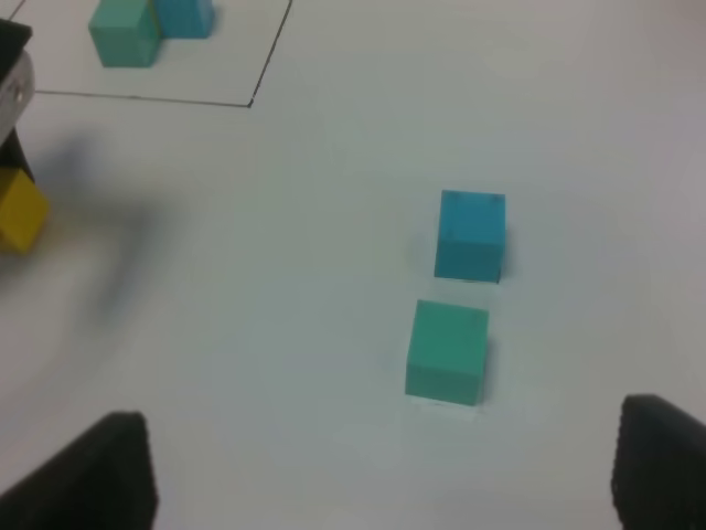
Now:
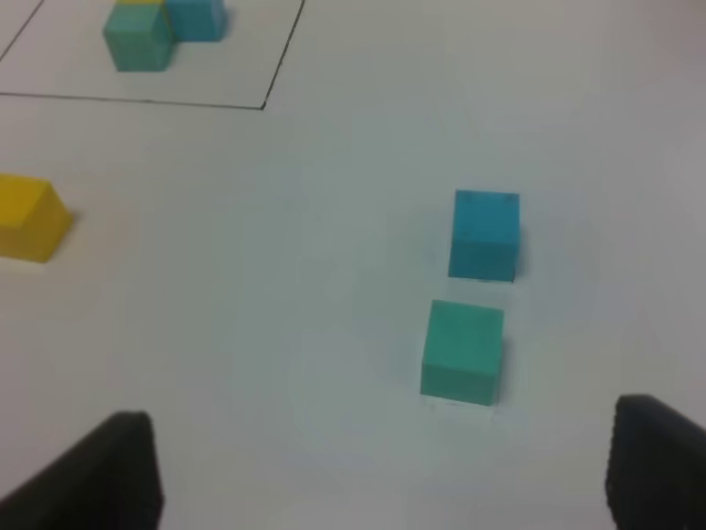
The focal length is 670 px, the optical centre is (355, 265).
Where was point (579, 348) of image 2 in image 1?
[563, 349]
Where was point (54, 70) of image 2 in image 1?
[39, 65]
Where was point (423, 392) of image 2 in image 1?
[408, 392]
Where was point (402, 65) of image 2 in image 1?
[390, 65]
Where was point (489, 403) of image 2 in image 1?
[473, 403]
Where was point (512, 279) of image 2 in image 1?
[497, 280]
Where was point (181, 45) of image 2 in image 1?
[168, 42]
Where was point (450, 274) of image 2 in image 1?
[436, 275]
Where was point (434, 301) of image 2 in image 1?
[419, 302]
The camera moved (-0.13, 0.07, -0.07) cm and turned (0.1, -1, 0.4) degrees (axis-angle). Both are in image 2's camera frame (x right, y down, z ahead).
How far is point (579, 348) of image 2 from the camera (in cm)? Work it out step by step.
In image 1: (563, 349)
Lens distortion: small
Corrected for the turn = (563, 349) rotated by (-0.1, 1, -0.4) degrees = (577, 349)
Disparity in x = 577 − 579 = -2 px, too small to triangulate
Estimated depth ≈ 39.9 cm
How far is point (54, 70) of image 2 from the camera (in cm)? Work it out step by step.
In image 1: (39, 65)
Lens distortion: small
Corrected for the turn = (39, 65) rotated by (-0.1, 1, -0.4) degrees = (52, 70)
Disparity in x = 52 − 54 = -2 px, too small to triangulate
Estimated depth ≈ 58.6 cm
